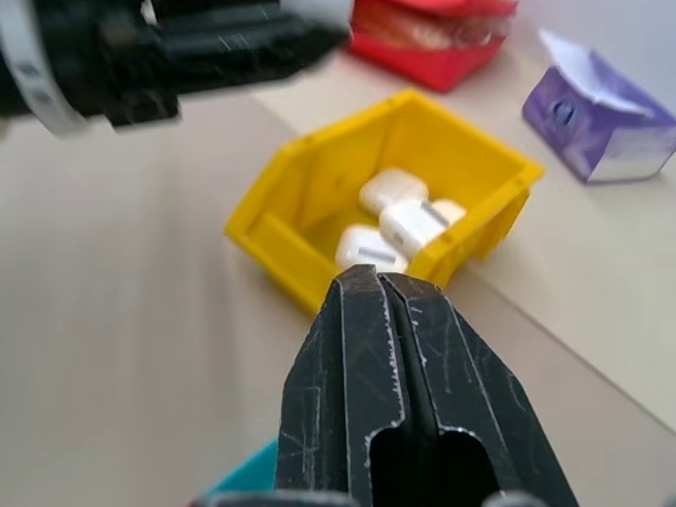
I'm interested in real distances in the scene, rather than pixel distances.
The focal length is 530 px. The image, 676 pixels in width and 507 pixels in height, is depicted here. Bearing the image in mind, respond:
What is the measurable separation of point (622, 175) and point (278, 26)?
44.2 centimetres

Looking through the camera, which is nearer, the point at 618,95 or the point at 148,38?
the point at 148,38

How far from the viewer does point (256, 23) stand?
0.627ft

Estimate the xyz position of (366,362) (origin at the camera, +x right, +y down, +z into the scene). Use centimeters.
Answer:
(0.3, 1.3, 6.4)

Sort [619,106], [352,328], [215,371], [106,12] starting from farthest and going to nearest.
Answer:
[619,106], [215,371], [106,12], [352,328]

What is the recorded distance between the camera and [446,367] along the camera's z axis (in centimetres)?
6.5

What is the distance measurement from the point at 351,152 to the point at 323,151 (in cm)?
3.6

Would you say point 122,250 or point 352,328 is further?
point 122,250

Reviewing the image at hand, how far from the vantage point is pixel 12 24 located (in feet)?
0.600

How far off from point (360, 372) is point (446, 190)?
1.162 feet

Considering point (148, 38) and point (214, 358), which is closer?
point (148, 38)

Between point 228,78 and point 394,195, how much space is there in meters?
0.201

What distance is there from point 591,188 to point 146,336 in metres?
0.421

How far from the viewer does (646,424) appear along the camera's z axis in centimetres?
31.5

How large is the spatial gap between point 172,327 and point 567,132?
414 mm

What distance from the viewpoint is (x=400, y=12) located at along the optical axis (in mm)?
571

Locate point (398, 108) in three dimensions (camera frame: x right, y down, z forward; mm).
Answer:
(44, -105, 382)

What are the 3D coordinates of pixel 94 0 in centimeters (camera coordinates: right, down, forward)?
(-8.7, -9.1, 18.8)

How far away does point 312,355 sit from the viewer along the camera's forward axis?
67 mm

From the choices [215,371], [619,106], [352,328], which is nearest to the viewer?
[352,328]

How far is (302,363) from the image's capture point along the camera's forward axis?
0.216ft

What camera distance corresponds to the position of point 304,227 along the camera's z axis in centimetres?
36.6

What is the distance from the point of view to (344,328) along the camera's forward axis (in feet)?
0.225
